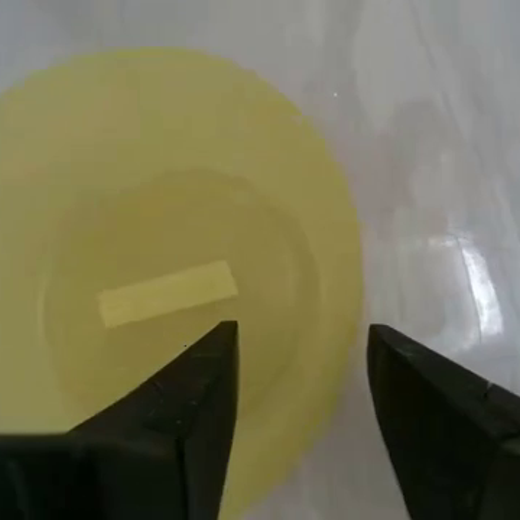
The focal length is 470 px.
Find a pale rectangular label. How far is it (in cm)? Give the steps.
Location: (168, 293)
Edges: (100, 311), (233, 276)
Apparent size = √((233 − 100)² + (311 − 276)²) = 138 px
True size ≈ 4.7 cm
Depth = focal length × true size ÷ apparent size = 470 × 4.7 ÷ 138 = 16.0 cm
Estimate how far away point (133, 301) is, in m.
0.16
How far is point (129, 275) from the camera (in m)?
0.16
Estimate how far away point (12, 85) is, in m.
0.18
